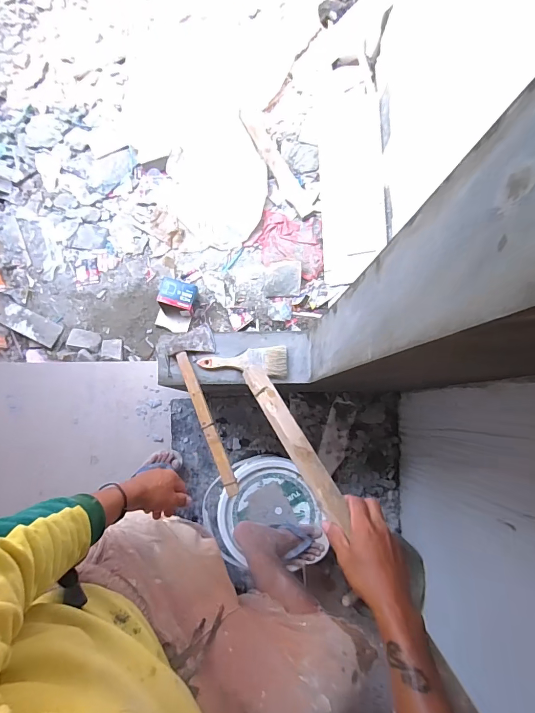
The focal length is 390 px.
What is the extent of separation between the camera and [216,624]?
55.1 centimetres

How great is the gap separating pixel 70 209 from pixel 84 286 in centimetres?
32.1

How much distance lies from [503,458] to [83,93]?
192.9 centimetres

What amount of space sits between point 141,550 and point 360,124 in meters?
1.709

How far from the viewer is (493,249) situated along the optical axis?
0.843 ft

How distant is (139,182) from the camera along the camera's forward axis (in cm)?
159.8

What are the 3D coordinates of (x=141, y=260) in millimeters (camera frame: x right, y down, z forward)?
(-508, -379, 1558)

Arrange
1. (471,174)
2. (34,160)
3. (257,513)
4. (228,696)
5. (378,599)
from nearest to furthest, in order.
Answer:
(471,174)
(378,599)
(228,696)
(257,513)
(34,160)

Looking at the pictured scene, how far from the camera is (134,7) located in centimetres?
169.0

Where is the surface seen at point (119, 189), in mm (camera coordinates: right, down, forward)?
(-606, -673, 1589)

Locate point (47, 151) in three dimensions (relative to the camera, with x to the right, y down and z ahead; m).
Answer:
(-0.888, -0.821, 1.564)

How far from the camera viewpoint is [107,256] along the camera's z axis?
154.7 cm

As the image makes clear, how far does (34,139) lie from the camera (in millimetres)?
1562

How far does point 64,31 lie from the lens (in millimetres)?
1631

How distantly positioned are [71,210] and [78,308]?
0.400 m

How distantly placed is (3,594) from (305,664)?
0.474 meters

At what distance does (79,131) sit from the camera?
1.577 metres

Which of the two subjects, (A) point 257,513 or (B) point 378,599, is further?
(A) point 257,513

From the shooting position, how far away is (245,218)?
1618 mm

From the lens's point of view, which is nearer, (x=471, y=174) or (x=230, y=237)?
(x=471, y=174)

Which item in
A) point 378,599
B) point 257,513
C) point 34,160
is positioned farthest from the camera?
point 34,160

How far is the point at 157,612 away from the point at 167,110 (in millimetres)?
1746

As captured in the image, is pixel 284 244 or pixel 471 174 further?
pixel 284 244
